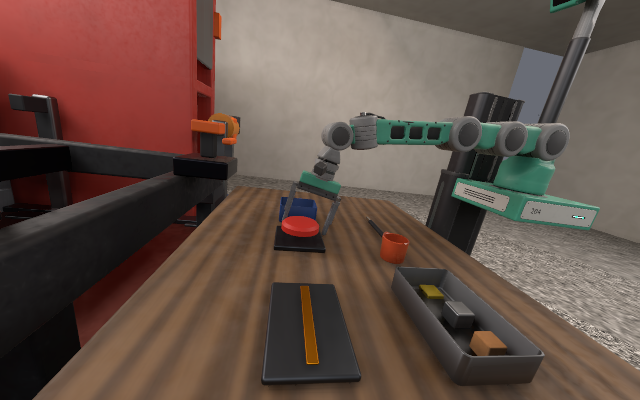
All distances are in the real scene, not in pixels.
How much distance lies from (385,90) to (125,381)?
5855 mm

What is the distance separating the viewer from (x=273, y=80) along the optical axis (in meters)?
4.83

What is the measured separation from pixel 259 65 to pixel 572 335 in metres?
5.52

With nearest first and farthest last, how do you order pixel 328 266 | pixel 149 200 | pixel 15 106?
pixel 328 266
pixel 149 200
pixel 15 106

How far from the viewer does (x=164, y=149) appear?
1.91 m

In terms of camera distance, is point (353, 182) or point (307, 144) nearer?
point (307, 144)

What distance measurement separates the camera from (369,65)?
4997 mm

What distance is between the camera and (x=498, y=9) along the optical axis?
13.587ft

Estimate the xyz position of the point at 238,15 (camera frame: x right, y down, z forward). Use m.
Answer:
(-1.573, -3.560, 4.445)

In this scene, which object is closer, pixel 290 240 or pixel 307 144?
pixel 290 240

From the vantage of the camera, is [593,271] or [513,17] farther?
[513,17]

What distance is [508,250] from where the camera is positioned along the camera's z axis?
2.99m

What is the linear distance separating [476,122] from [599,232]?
21.559 ft

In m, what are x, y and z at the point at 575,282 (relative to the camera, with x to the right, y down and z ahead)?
(2.630, 0.849, 2.371)

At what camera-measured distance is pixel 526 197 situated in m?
0.68

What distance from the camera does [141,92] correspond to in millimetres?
1773

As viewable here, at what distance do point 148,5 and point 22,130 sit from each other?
134.4 cm

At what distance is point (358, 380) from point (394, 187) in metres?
5.92

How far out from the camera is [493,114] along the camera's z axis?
902mm

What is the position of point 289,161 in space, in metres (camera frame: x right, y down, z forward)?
(-0.708, -0.893, 5.345)

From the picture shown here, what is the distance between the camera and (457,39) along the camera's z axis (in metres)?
5.08

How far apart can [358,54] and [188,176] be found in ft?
16.82

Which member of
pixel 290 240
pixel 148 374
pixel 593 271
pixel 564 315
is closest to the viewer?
pixel 148 374
